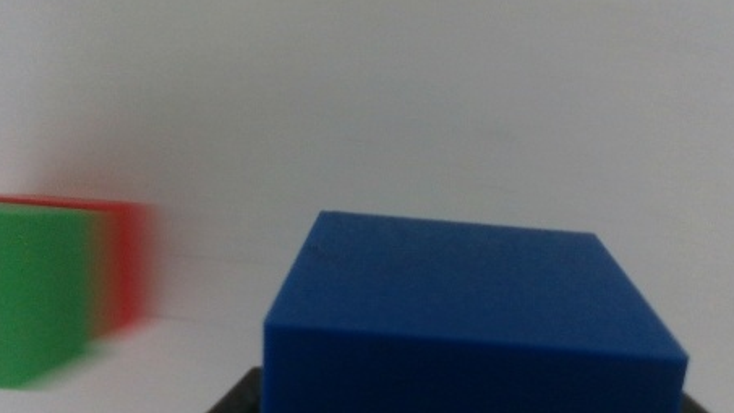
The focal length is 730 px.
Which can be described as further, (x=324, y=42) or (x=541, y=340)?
(x=324, y=42)

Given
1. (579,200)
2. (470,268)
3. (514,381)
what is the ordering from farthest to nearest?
(579,200)
(470,268)
(514,381)

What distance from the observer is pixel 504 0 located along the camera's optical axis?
0.982 ft

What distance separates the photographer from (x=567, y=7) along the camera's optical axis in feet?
0.980

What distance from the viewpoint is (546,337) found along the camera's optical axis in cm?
9.2

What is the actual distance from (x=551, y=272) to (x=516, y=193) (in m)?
0.180

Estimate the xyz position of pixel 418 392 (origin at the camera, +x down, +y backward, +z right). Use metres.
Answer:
(0.023, -0.091, 0.006)

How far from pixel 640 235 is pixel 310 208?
136 mm

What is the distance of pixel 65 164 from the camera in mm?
300

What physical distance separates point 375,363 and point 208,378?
0.224m

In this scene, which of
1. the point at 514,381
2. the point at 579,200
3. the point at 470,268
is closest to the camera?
the point at 514,381

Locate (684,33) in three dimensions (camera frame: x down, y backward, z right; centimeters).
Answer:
(-7.1, -29.8, 13.0)

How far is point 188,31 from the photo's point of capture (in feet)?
0.987

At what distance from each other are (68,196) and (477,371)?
249mm

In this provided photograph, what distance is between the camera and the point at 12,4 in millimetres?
302

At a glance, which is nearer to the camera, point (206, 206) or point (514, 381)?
point (514, 381)

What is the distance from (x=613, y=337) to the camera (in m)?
0.094

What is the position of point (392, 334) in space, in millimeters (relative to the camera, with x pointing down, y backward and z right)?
(16, -89, 3)

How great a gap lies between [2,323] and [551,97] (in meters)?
0.213

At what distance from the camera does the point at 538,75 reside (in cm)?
29.9

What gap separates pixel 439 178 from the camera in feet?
0.979

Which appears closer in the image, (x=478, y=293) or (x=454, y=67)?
(x=478, y=293)

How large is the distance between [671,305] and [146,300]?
0.214 m
